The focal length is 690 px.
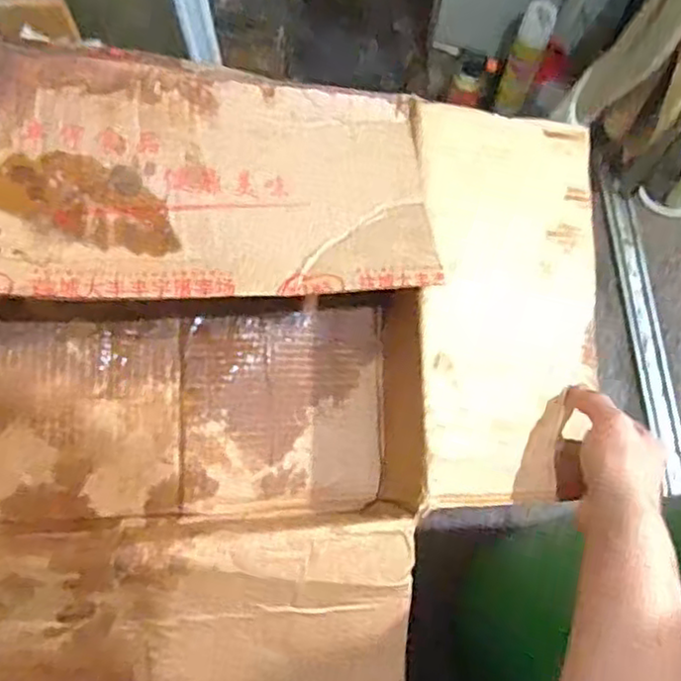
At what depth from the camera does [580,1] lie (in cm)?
135.2

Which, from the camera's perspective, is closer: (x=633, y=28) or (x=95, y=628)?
(x=95, y=628)

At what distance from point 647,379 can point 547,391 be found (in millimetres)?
1073

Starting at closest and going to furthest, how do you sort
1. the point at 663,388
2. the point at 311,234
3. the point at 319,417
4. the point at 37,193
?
the point at 37,193, the point at 311,234, the point at 319,417, the point at 663,388

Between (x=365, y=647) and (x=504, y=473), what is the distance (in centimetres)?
16.4

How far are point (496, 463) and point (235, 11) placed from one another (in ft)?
4.42

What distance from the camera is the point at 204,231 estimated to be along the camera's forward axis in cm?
45.4

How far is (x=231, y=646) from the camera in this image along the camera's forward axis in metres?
0.48

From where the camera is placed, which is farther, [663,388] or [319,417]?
[663,388]

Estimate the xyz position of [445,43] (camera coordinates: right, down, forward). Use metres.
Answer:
(0.226, -0.634, 1.488)

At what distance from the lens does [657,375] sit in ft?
4.85

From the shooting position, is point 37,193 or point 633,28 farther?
point 633,28

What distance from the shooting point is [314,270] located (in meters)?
0.47

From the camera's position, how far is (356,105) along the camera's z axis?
1.702 ft

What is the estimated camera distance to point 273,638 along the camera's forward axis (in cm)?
48.1

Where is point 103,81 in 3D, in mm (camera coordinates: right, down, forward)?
(-153, -168, 460)

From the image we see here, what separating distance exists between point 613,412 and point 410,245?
188mm

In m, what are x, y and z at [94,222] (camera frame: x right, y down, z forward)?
(-0.151, -0.072, 0.432)

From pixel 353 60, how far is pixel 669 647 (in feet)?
4.83

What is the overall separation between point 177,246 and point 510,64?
1.27 metres

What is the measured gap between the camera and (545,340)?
537 mm

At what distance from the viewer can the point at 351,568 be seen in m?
0.47

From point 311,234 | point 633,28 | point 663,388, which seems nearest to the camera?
point 311,234
